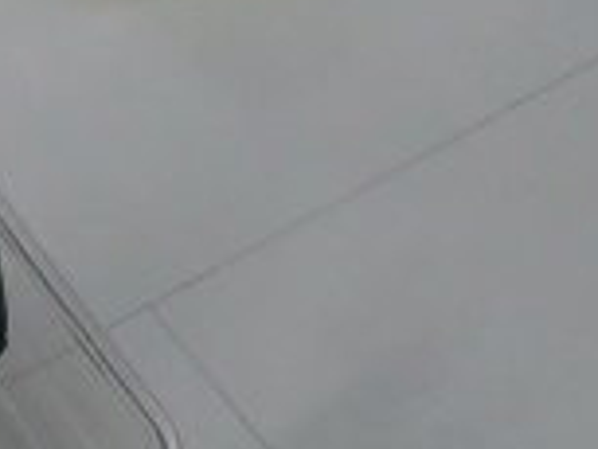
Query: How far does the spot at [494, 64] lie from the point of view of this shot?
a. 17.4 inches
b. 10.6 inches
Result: b.
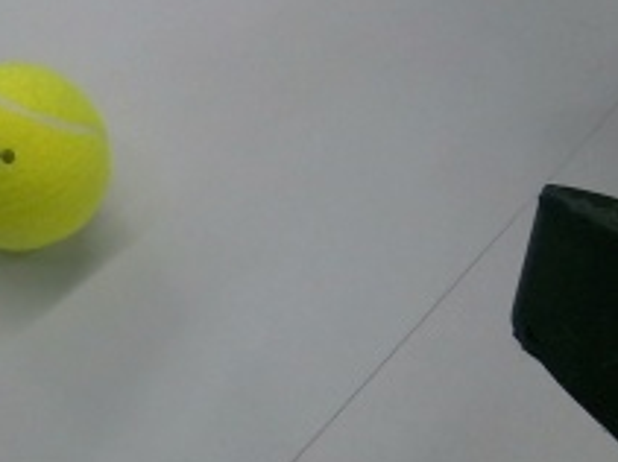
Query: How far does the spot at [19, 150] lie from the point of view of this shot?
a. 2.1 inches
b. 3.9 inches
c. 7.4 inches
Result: c.
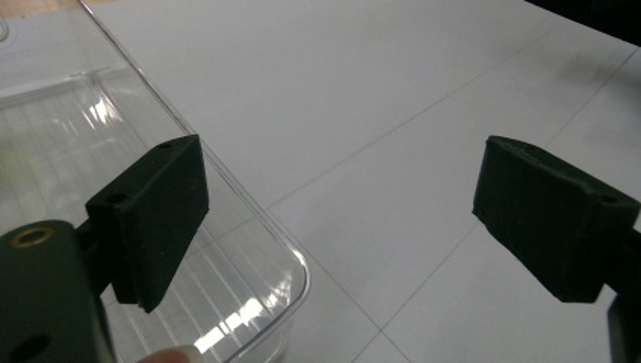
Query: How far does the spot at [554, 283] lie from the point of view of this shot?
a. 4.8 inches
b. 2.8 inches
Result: b.
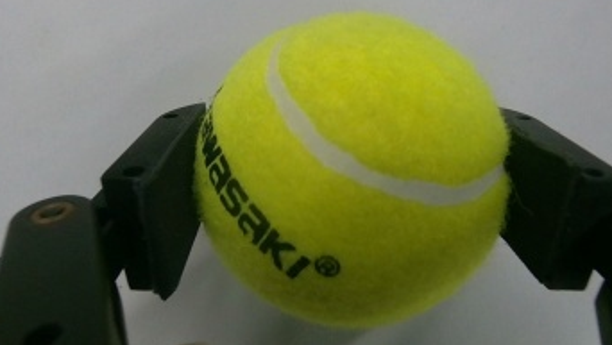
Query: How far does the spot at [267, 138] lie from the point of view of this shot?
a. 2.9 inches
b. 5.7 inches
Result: a.
